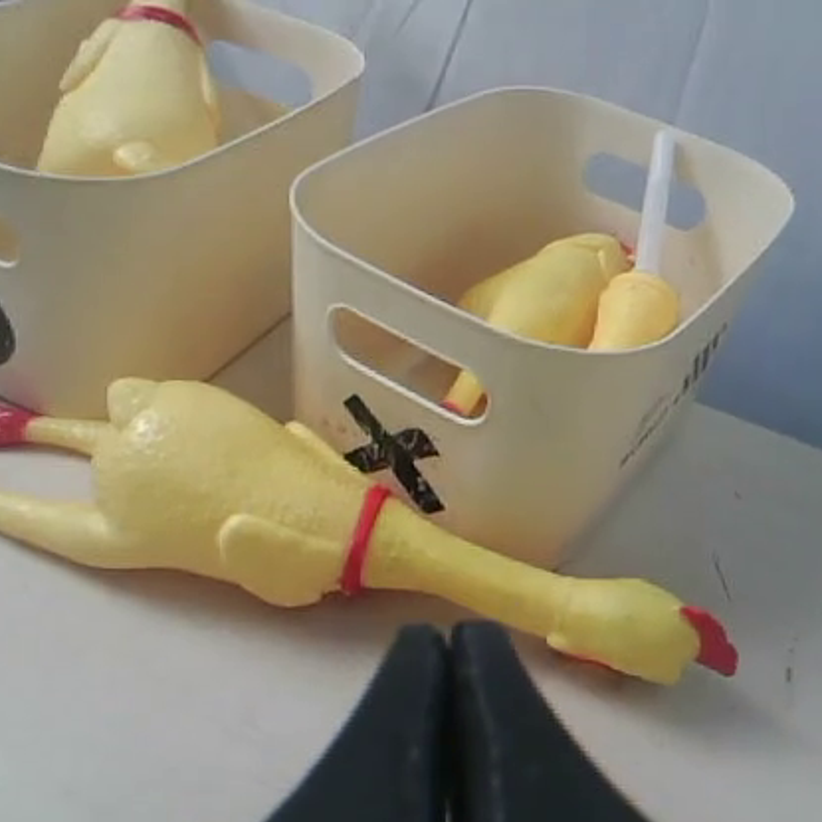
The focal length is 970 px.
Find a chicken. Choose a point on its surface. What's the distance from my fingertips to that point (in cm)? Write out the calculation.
Where the fingertips would meet: at (443, 693), depth ≈ 12.0 cm
Chicken: at (210, 490), depth ≈ 38.3 cm
Ahead = object depth - fingertip depth = 38.3 - 12.0 = 26.3 cm
Right of the fingertips ≈ -9.3 cm
Down from the fingertips ≈ -1.0 cm
Total distance = √(ahead² + right² + down²) = √(26.3² + (-9.3)² + (-1.0)²) = 27.9 cm
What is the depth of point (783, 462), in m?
0.56
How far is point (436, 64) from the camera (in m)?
0.70
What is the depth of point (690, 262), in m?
0.55
